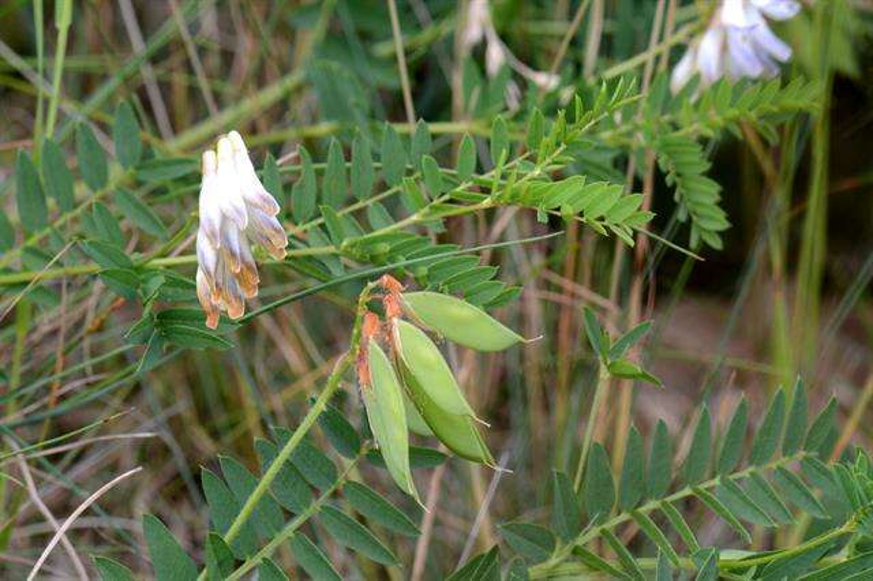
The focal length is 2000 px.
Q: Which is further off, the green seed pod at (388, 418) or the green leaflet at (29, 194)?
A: the green leaflet
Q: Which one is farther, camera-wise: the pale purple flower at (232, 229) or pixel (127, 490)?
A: pixel (127, 490)
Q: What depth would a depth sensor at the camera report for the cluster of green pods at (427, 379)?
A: 28.0 cm
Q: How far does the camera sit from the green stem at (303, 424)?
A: 28.7 cm
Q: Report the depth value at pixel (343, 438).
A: 31.5 cm
